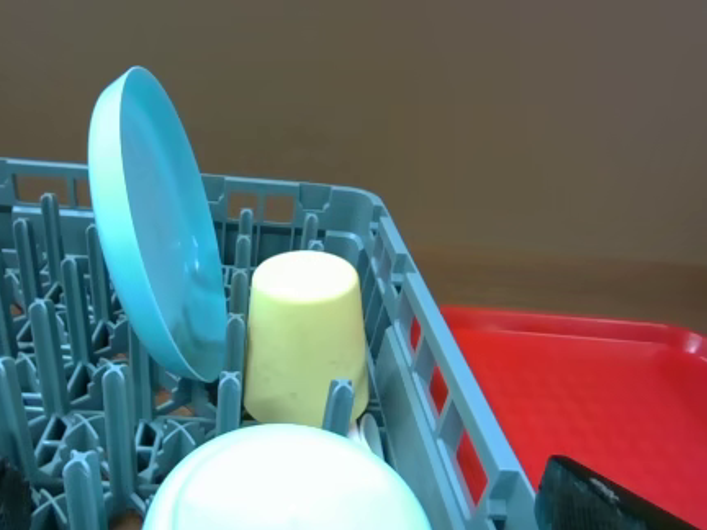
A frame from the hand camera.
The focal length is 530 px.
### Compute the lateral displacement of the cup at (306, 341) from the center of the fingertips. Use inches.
Right: 0.5 inches.

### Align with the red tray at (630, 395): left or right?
Right.

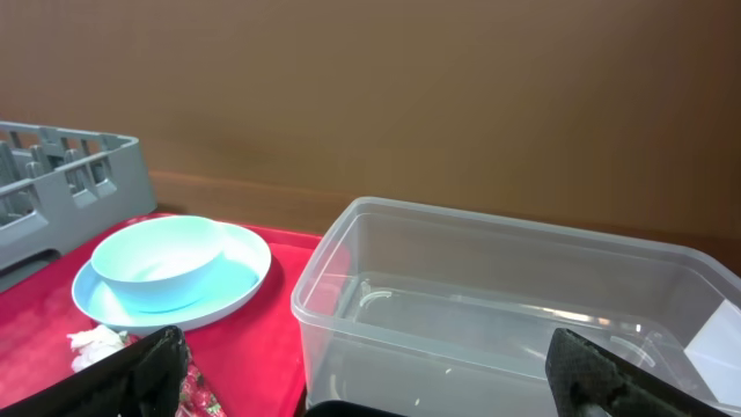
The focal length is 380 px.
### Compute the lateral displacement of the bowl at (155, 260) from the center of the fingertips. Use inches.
Left: 9.3 inches.

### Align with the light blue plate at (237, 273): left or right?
Left.

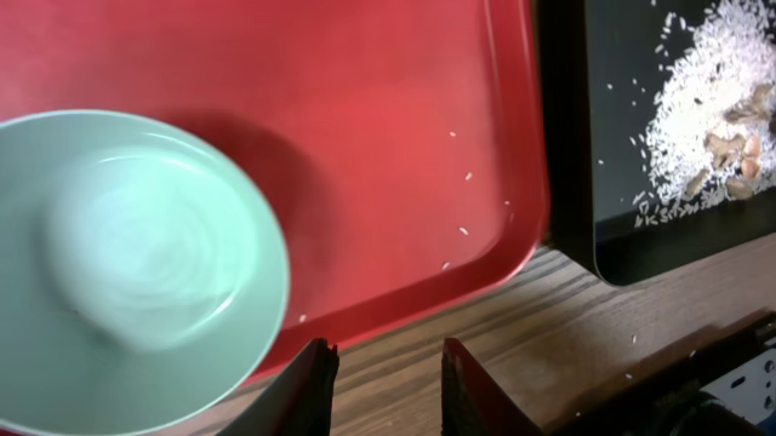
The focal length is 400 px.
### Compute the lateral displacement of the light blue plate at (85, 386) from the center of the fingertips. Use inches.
Left: 4.9 inches.

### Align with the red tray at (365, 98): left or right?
Left.

